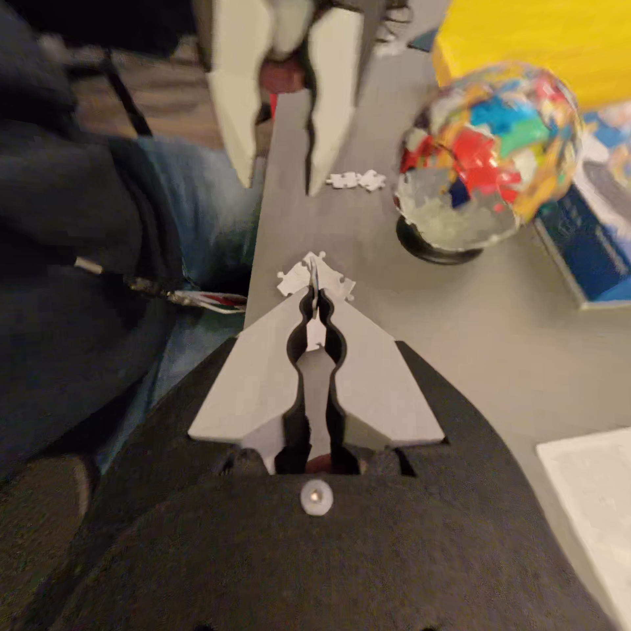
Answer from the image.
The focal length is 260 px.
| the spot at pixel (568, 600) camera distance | 4.1 centimeters |
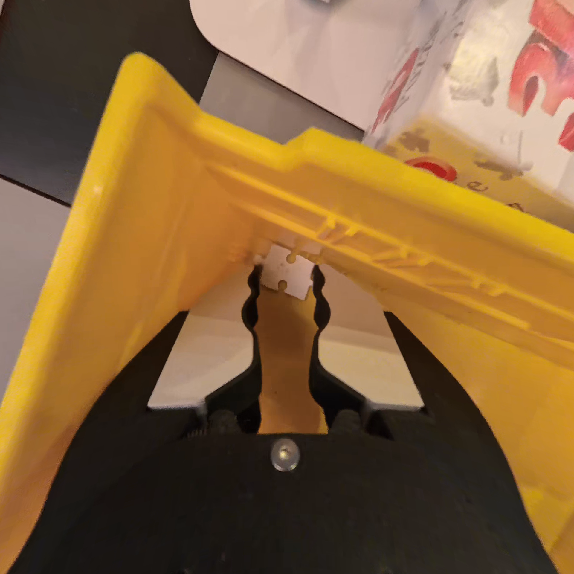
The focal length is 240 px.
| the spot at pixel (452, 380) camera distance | 6.7 centimeters |
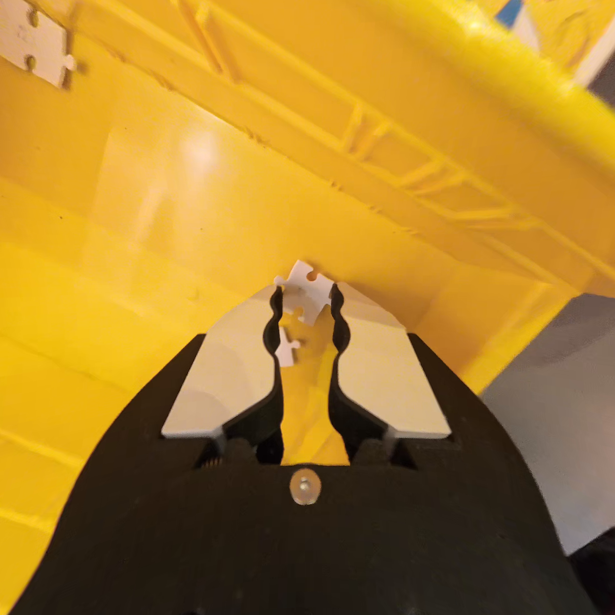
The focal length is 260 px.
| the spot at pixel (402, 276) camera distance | 14.9 centimeters |
